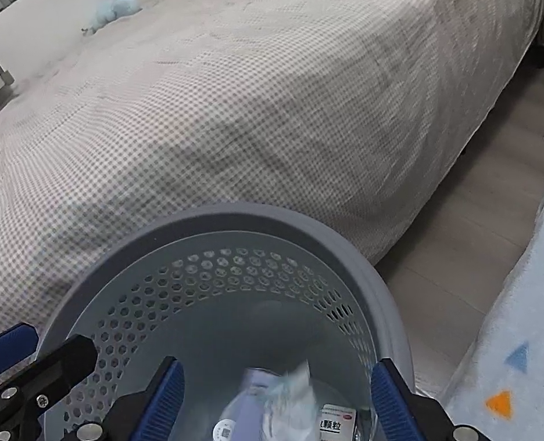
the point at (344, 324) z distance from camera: 239mm
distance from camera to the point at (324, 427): 316mm
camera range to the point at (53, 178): 297mm
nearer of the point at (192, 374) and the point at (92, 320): The point at (92, 320)
